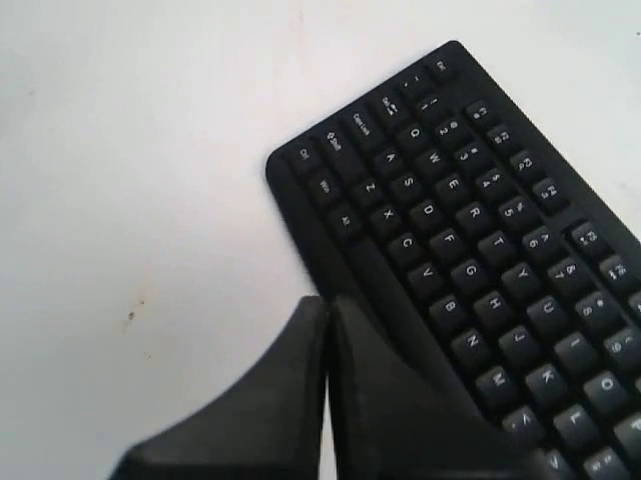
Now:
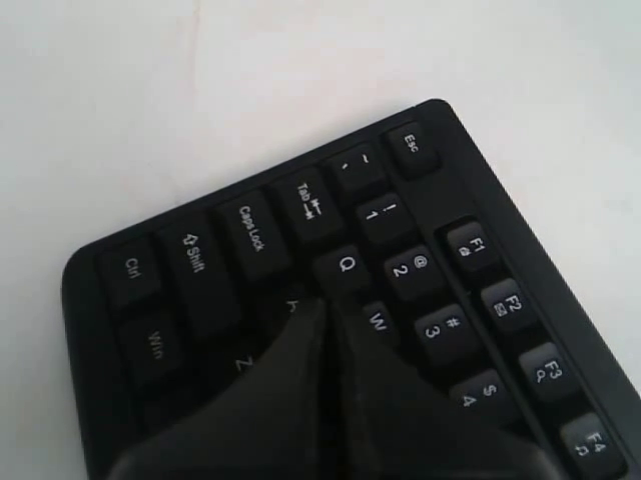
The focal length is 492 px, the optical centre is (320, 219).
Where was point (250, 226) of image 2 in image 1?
[360, 123]
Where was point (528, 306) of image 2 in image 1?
[512, 136]
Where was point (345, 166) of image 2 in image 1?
[406, 84]
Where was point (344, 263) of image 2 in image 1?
[413, 133]
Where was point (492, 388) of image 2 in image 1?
[496, 176]
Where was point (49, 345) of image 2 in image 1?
[264, 203]
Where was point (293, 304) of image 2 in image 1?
[390, 157]
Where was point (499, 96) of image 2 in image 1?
[491, 33]
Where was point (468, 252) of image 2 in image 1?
[478, 116]
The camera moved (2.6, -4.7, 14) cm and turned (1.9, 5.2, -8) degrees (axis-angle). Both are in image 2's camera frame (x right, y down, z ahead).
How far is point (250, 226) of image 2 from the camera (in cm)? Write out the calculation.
In image 1: (360, 123)
Lens distortion: small
Corrected for the turn = (360, 123) rotated by (-1.9, -5.2, 8) degrees = (327, 143)
Shift in y = 143 − 226 = -83 px
Pixels from centre = 143 − 219 = -76 px
Depth = (focal length × move down − pixels from centre × move ahead) / shift = (492 × (-4.7) − (-76) × 14) / (-83) = (-2312.4 − (-1064)) / (-83) = -1248.4 / (-83) = 15.0 cm
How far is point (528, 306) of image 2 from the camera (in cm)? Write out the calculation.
In image 1: (512, 136)
Lens distortion: small
Corrected for the turn = (512, 136) rotated by (-1.9, -5.2, 8) degrees = (470, 178)
Shift in y = 178 − 306 = -128 px
Pixels from centre = 178 − 219 = -41 px
Depth = (focal length × move down − pixels from centre × move ahead) / shift = (492 × (-4.7) − (-41) × 14) / (-128) = (-2312.4 − (-574)) / (-128) = -1738.4 / (-128) = 13.6 cm
